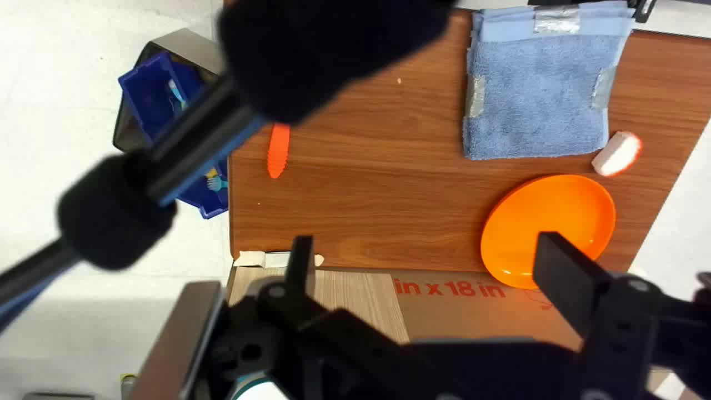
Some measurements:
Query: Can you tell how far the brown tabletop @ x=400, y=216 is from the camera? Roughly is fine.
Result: Approx. 22 inches.
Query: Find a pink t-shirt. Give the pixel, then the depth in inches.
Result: Not in the image.
